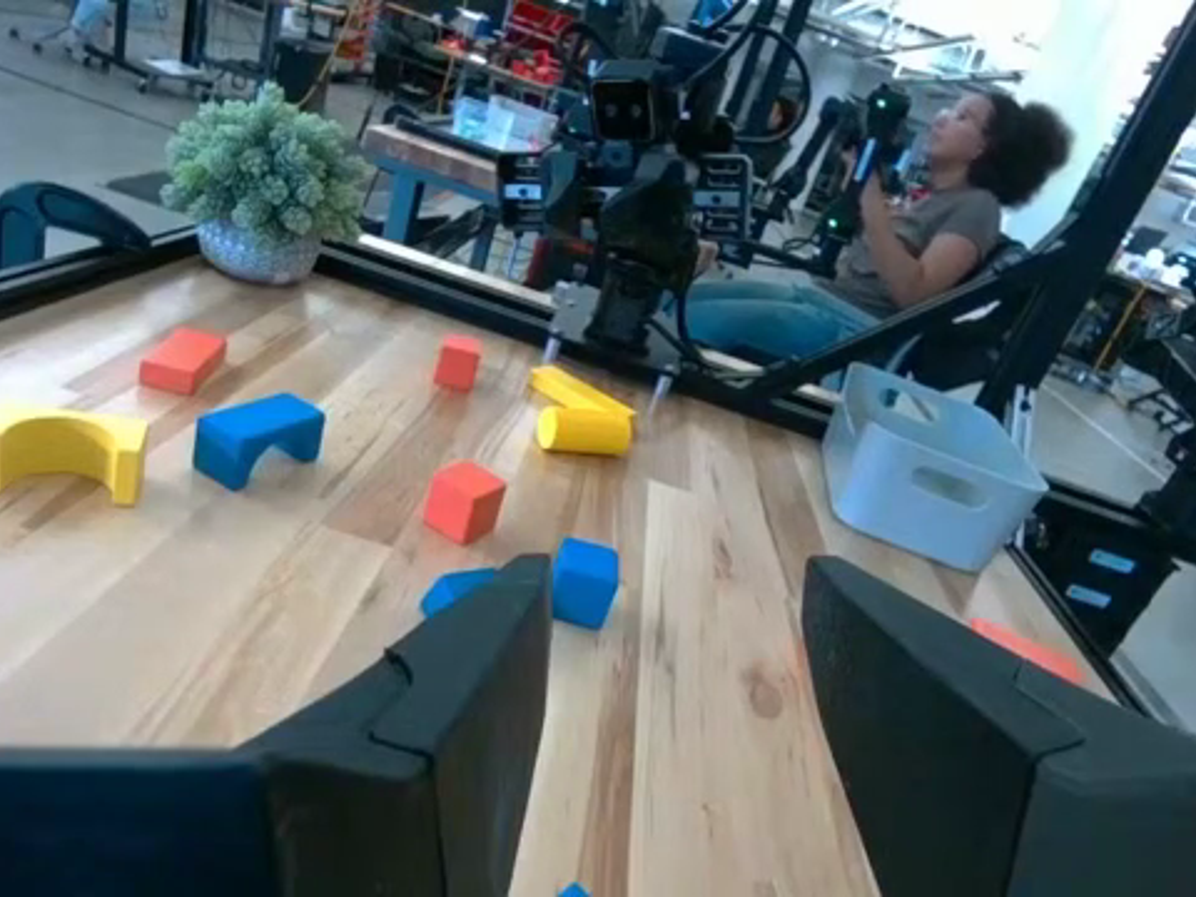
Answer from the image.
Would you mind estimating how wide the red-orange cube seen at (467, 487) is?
Around 38 millimetres across.
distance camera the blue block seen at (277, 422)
The blue block seen at (277, 422) sits about 418 millimetres away.
